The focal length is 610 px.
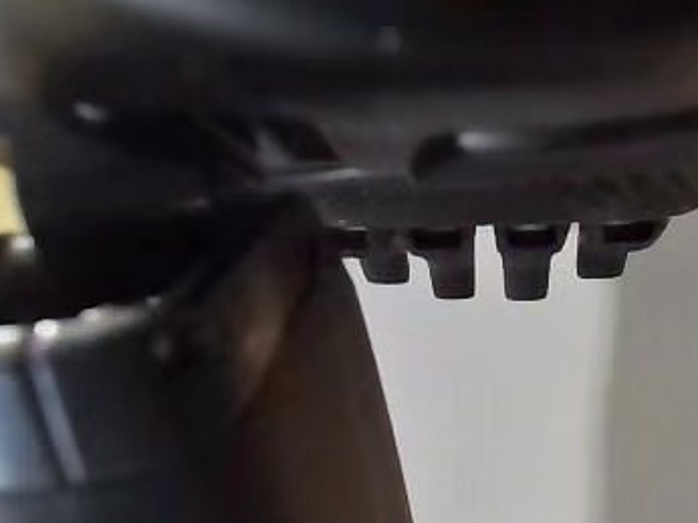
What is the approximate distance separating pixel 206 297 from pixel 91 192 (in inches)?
0.57

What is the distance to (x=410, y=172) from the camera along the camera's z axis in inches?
2.47

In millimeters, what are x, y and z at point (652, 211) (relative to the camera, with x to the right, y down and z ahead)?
(36, -6, 71)

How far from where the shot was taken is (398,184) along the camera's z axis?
68 millimetres

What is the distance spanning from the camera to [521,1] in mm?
44

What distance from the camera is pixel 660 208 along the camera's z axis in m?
0.067

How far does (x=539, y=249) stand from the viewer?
114 mm

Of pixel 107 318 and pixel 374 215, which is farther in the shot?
pixel 374 215

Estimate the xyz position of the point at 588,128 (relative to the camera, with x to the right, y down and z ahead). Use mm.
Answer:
(19, -11, 50)

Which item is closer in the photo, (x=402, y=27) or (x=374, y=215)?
(x=402, y=27)

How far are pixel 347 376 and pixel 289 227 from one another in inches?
0.59

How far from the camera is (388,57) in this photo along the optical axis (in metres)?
0.046

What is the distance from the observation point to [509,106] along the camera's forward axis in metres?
0.049

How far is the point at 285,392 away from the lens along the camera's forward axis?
0.051m

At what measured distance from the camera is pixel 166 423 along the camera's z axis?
0.046 meters

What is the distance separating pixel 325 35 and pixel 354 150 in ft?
0.043

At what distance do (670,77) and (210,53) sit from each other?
3.3 centimetres

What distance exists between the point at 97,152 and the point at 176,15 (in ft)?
0.045

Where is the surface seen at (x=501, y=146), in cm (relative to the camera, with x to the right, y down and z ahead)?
(1.3, -1.0, 5.3)

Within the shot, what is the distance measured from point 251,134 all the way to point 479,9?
0.066 feet
